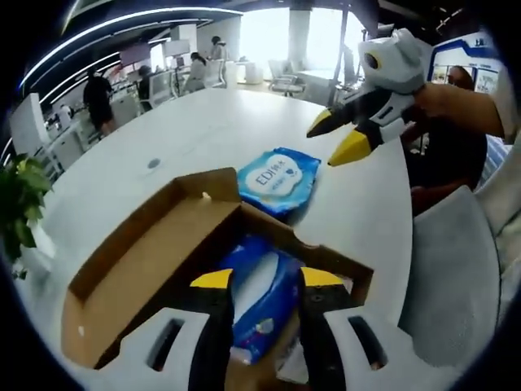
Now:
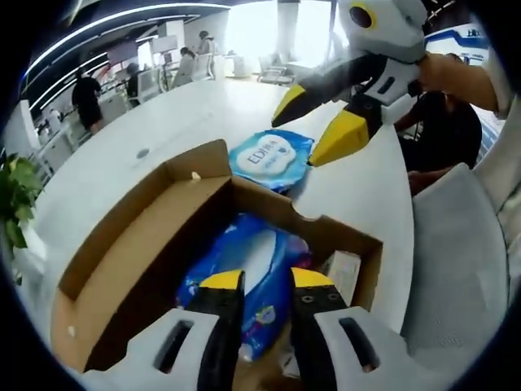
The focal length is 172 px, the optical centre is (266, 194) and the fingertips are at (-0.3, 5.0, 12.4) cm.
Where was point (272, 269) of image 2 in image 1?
[272, 288]
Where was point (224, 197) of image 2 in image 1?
[233, 221]
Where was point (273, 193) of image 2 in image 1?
[278, 222]
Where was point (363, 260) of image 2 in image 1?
[355, 283]
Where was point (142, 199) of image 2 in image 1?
[154, 212]
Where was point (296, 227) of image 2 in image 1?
[297, 252]
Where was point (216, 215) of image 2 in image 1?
[224, 237]
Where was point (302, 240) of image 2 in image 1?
[302, 263]
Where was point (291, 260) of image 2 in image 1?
[290, 280]
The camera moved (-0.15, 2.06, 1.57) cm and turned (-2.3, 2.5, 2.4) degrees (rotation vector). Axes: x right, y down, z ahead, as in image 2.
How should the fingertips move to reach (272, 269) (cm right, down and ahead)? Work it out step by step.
Match in image 1: (272, 288)
Lens distortion: too large to triangulate
Depth by eye ~ 13.0 cm
Right of the camera ~ 0.4 cm
Down from the camera ~ 6.0 cm
Offset = (right, down, depth) - fingertips = (0.4, 6.0, 13.0) - (-0.3, 5.0, 12.4) = (0.7, 1.0, 0.6) cm
If I closed now, would that point be between the fingertips? maybe
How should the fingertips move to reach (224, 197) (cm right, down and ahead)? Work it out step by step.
Match in image 1: (233, 221)
Lens distortion: small
Corrected for the turn = (233, 221) rotated by (2.3, -2.5, -2.4) degrees = (226, 216)
Shift in y = 216 - 197 = 19 px
Pixels from centre = 216 - 194 = 22 px
Depth = (focal length * move down - pixels from centre * move ahead) / shift = (172 * 2.06 - 22 * 1.57) / 19 = (354.32 - 34.54) / 19 = 319.78 / 19 = 16.8 cm
Right of the camera = (x - centre x) * depth / focal length = (224 - 266) * 16.8 / 172 = -4.1 cm
Down from the camera = (y - centre y) * depth / focal length = (197 - 194) * 16.8 / 172 = 0.3 cm
Offset = (right, down, depth) - fingertips = (-4.1, 0.3, 16.8) - (-0.3, 5.0, 12.4) = (-3.8, -4.7, 4.4) cm
If I closed now, would that point be between the fingertips? no
